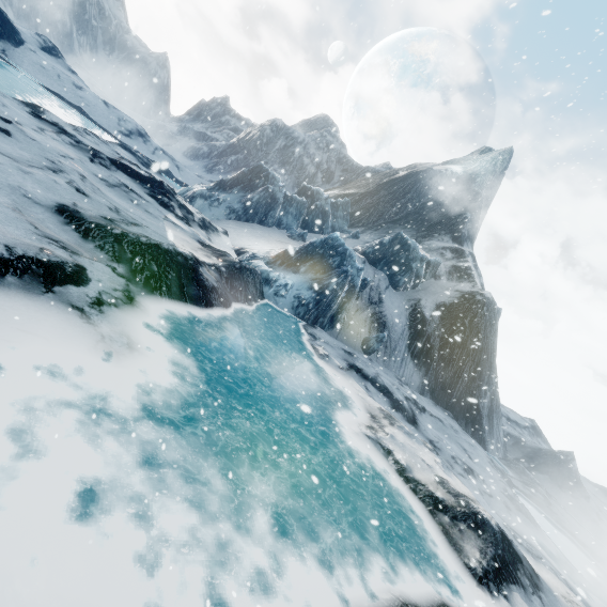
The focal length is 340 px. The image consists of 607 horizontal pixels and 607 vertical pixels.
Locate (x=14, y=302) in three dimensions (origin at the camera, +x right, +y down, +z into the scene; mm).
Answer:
(-5071, -5, 6027)

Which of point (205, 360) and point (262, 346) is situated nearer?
point (205, 360)

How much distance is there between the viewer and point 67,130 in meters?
19.5

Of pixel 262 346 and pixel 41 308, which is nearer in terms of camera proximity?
pixel 41 308

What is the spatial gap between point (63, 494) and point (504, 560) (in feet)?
36.8

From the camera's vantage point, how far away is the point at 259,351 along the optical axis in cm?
1294

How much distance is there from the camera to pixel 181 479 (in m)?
5.44

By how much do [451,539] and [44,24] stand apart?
10329 centimetres

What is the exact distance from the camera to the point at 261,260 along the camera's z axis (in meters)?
23.7

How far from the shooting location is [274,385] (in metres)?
11.1

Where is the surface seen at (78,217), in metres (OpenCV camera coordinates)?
(-6.80, -2.59, 10.47)

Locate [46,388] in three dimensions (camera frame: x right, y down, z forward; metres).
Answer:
(-3.90, 1.29, 5.17)

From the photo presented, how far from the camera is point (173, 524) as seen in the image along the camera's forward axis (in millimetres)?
4683

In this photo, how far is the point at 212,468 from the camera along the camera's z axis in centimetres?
609

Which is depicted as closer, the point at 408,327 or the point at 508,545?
the point at 508,545

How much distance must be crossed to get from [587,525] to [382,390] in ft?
82.1

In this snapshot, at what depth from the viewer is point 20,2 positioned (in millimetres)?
65337

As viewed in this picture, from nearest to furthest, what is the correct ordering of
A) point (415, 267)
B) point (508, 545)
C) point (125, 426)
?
point (125, 426) → point (508, 545) → point (415, 267)

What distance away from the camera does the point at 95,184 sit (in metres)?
15.7

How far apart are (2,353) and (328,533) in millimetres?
6449

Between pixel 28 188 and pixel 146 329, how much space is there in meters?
5.95

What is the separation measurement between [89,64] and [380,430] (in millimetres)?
105377

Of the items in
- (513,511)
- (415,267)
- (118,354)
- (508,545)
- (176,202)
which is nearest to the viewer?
(118,354)
